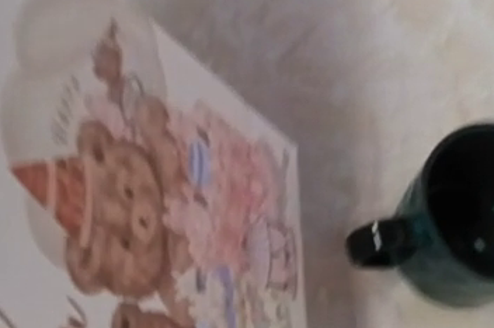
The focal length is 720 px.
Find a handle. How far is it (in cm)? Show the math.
Position in the image: (379, 244)
Opposite edges: (346, 252), (413, 237)
Size in pixels = √((413 - 346)² + (252 - 237)²) = 69 px
Actual size ≈ 3.5 cm
Distance from the camera = focal length × actual size / size in pixels = 720 × 3.5 / 69 = 36.5 cm
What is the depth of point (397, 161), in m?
0.451
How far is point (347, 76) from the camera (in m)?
0.475
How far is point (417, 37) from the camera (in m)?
0.497
